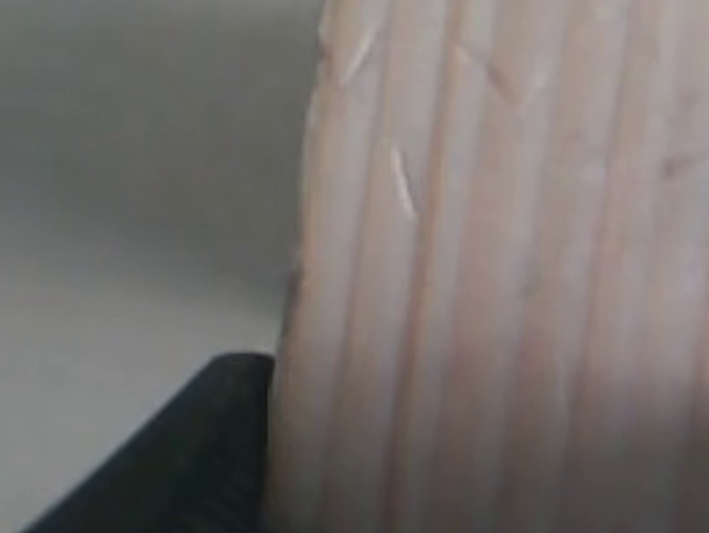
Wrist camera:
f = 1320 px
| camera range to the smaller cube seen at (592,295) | 4.0 in. |
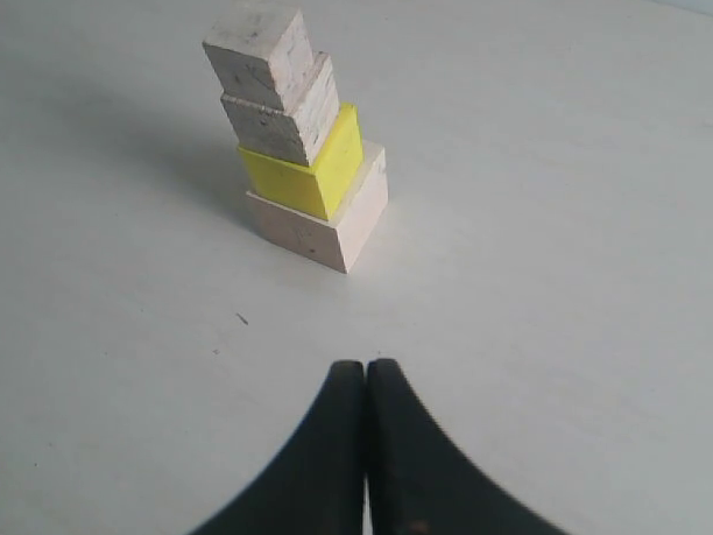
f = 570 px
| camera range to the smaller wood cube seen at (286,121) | 12.7 in. |
